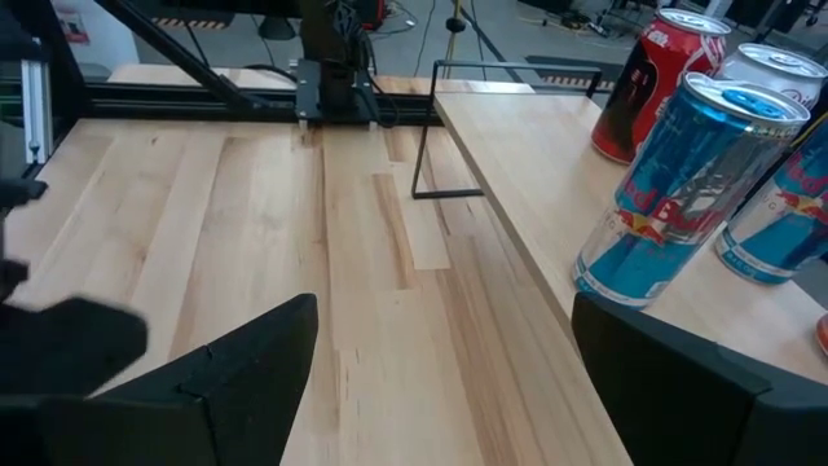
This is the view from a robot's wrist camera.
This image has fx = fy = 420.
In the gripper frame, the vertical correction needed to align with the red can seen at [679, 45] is 0.080 m up.
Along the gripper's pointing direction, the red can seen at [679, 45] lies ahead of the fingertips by 0.257 m.
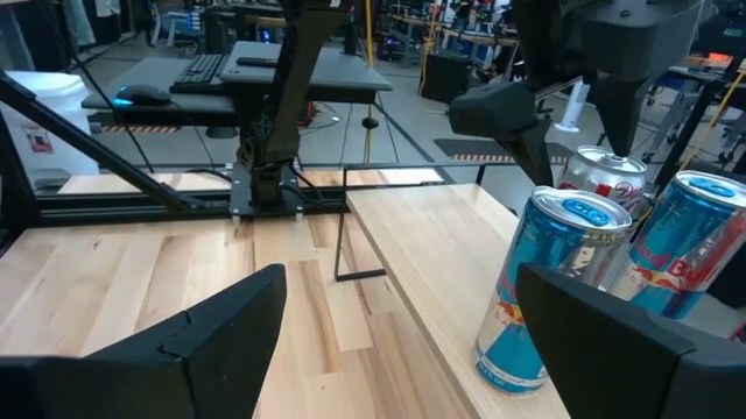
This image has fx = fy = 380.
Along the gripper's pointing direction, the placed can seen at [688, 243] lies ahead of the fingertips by 0.138 m.
